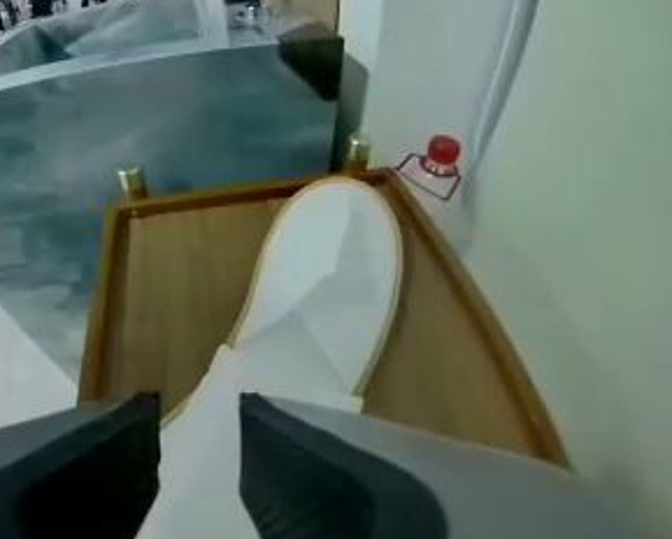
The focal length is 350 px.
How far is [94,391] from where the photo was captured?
186 mm

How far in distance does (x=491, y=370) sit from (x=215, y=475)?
207 mm

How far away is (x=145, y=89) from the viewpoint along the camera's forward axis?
0.253 m

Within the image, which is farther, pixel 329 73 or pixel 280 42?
pixel 329 73

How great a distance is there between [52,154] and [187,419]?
290 millimetres

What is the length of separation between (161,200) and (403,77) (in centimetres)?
27.5

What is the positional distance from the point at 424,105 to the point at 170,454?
1.288 ft

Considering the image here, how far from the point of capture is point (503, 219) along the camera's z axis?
1.420 ft

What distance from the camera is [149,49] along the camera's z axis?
0.250 metres

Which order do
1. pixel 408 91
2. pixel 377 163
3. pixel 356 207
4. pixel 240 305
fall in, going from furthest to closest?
pixel 377 163 → pixel 408 91 → pixel 356 207 → pixel 240 305

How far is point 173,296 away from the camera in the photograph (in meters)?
0.256

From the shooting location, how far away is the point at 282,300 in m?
0.263

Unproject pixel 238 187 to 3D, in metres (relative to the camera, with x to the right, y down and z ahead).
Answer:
(-0.093, -0.082, 0.332)

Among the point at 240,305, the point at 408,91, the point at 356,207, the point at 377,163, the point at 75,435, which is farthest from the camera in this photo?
the point at 377,163

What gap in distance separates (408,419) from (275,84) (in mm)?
294

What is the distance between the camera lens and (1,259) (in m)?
0.326

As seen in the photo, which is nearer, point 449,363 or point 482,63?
point 449,363

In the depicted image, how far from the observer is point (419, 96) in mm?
362

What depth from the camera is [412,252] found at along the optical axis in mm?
331

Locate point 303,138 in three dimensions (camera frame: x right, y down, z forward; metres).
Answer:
(-0.029, -0.137, 0.355)

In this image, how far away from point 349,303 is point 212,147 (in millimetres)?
205

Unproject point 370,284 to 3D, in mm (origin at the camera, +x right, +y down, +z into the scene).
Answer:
(27, 11, 281)
